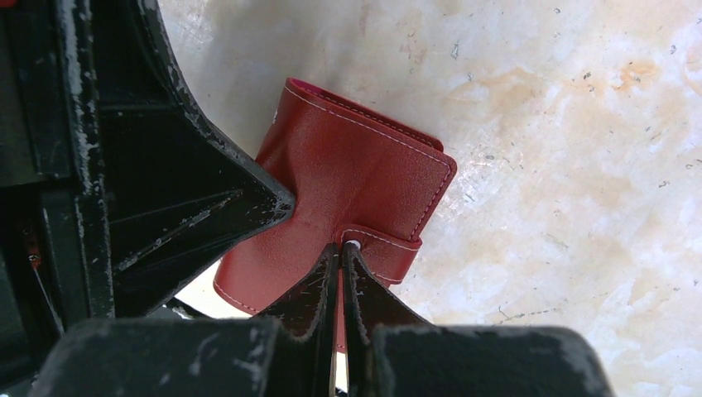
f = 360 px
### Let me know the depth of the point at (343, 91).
6.0in.

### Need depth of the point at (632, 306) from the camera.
6.9in.

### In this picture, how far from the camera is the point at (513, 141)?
6.1in.

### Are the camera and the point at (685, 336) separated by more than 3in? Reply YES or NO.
YES.

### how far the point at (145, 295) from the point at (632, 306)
8.3in.

